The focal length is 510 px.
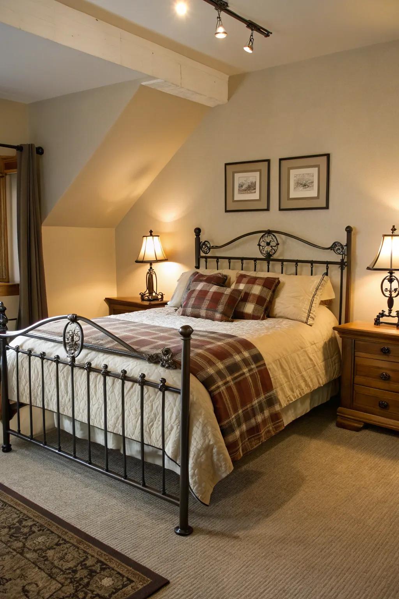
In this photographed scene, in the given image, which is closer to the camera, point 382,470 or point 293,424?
point 382,470

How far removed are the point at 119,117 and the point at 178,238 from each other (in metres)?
1.27

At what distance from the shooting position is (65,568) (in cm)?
197

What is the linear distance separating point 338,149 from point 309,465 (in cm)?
230

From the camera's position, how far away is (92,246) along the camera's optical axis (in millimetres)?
5172

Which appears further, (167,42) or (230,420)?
(167,42)

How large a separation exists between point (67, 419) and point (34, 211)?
7.40 feet

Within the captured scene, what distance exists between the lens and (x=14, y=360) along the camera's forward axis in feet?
10.0

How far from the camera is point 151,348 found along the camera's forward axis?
2.59m

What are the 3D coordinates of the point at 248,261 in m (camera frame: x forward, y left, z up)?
(4.38, -0.42, 0.33)

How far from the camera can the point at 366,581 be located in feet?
6.30

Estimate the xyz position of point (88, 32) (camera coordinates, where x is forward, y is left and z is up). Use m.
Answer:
(3.04, 0.66, 1.59)

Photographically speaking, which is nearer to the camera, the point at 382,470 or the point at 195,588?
the point at 195,588

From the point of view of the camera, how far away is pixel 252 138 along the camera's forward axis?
4270 mm

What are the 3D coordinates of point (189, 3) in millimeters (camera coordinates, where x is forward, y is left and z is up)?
(2811, 52, 1627)

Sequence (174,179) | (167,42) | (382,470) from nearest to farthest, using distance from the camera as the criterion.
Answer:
(382,470)
(167,42)
(174,179)

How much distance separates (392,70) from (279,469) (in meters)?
2.75

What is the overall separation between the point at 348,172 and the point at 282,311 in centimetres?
115

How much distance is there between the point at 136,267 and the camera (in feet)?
17.2

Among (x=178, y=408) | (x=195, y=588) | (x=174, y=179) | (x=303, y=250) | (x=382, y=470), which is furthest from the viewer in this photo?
(x=174, y=179)

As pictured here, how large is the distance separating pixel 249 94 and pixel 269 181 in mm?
739

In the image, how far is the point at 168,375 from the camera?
2.38 m

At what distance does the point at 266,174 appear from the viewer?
4219mm
